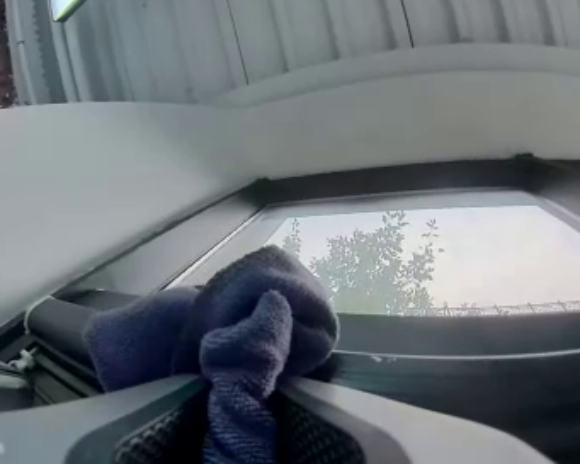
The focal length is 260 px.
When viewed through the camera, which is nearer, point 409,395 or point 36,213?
point 409,395

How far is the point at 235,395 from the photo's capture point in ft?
0.243

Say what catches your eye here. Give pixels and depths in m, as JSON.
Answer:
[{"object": "dark blue cloth", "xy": [245, 332], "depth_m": 0.086}]

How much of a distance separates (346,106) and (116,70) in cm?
140.4

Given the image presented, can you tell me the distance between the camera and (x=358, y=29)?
92.1 centimetres

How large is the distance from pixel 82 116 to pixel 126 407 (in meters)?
0.477

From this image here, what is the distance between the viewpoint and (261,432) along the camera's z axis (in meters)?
0.073

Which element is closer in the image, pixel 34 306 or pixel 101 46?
pixel 34 306

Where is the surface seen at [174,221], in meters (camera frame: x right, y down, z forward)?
(-0.256, -0.025, 0.534)

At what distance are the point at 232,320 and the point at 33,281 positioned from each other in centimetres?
35.9

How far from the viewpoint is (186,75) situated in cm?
115.8

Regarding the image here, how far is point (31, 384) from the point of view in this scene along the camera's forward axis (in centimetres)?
14.0

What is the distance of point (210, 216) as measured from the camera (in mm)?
615

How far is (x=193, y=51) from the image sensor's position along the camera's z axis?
1100 mm

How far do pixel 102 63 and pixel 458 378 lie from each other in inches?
79.99

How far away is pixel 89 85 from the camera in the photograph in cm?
110.8

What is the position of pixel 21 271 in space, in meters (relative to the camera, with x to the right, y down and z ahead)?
(-0.354, 0.047, 0.228)

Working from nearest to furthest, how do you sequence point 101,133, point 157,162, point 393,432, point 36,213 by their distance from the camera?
point 393,432 → point 36,213 → point 101,133 → point 157,162
